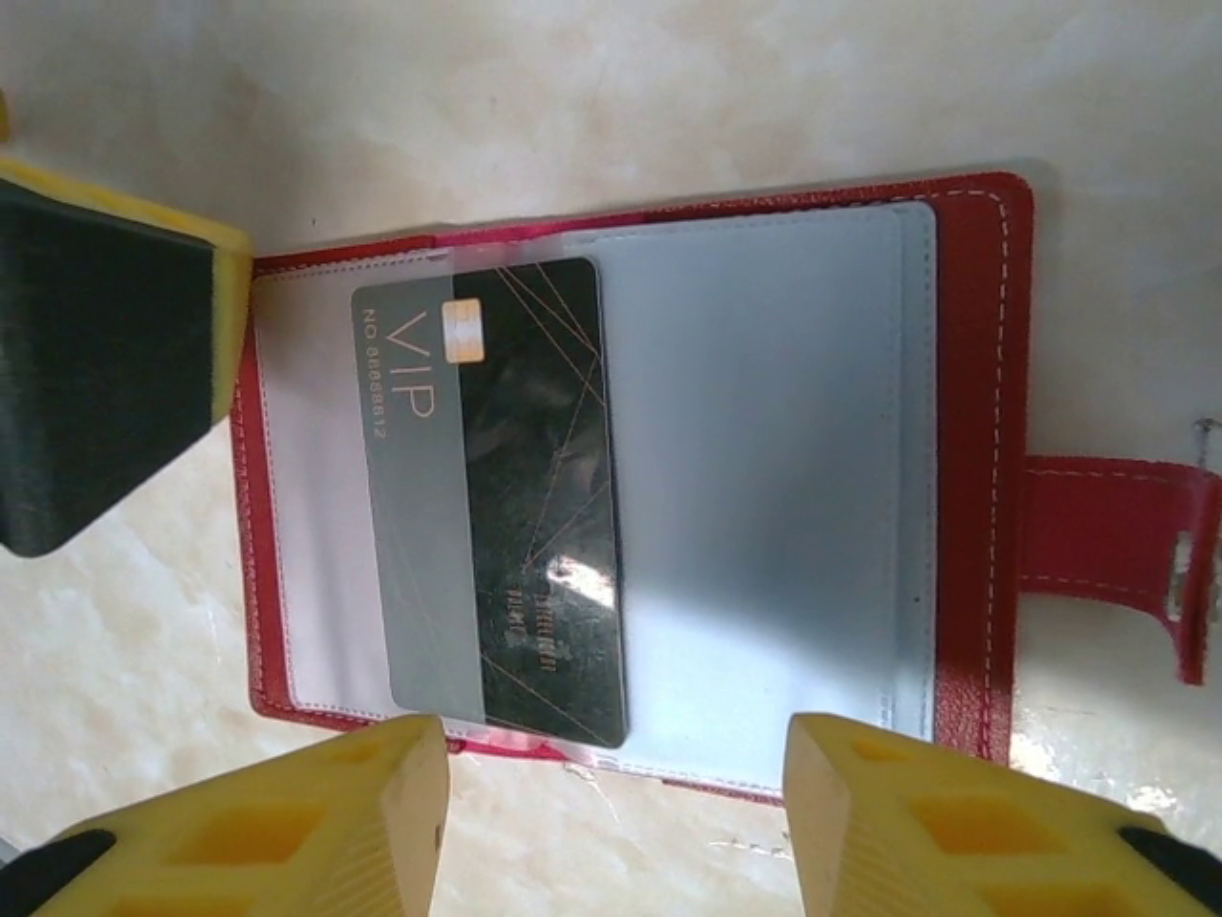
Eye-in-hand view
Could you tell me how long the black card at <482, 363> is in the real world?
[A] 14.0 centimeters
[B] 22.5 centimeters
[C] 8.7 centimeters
[C]
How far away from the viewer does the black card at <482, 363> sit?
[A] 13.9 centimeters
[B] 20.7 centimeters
[A]
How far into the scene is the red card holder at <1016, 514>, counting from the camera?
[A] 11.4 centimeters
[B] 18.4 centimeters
[A]
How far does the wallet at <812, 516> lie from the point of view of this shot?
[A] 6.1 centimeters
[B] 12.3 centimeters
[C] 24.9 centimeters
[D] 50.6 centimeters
[B]
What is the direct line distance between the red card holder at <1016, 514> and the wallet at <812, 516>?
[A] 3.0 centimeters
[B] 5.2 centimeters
[A]
